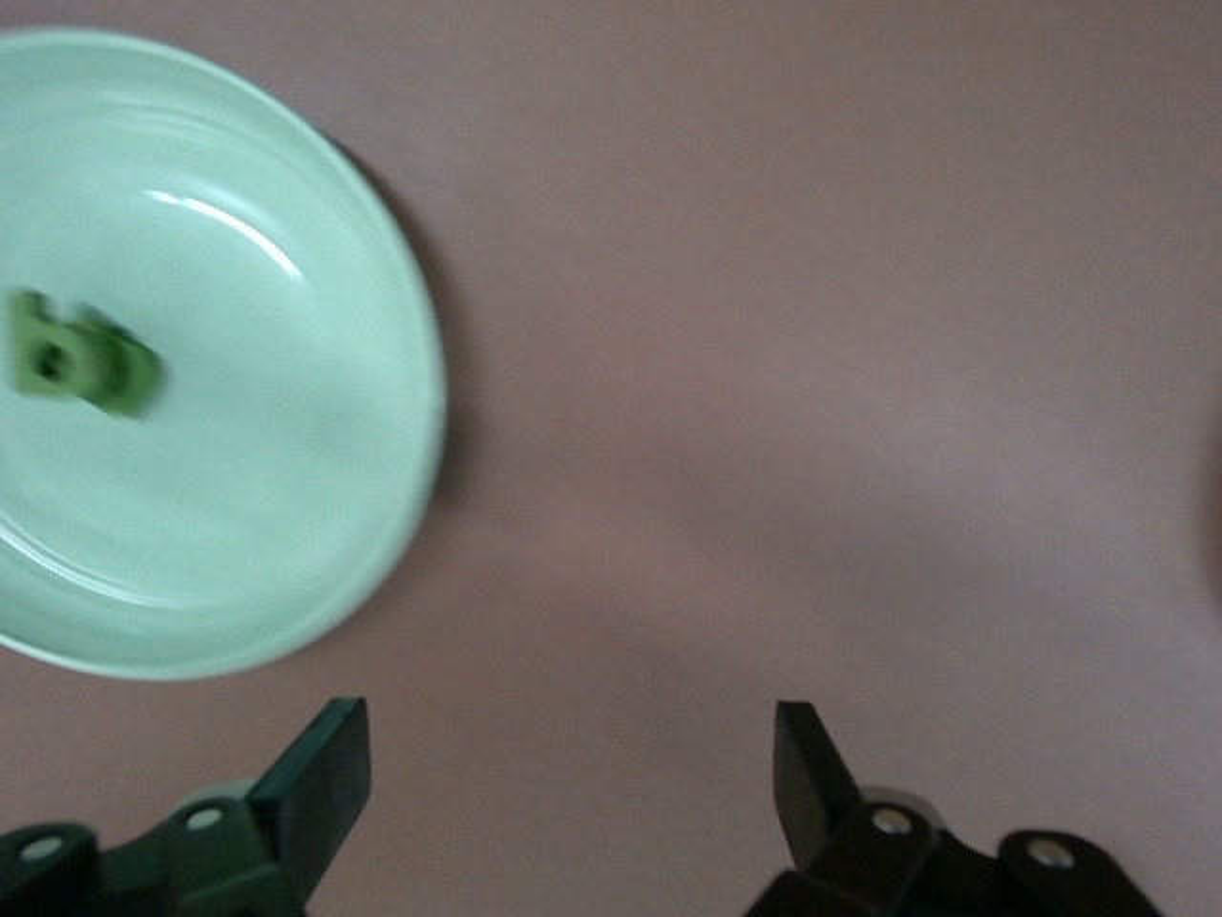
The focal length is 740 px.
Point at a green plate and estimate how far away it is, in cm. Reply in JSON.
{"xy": [392, 287], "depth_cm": 23.7}
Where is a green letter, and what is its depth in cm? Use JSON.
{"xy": [77, 356], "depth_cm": 23.1}
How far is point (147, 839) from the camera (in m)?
0.11
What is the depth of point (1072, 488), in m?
0.28
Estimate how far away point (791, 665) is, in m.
0.29
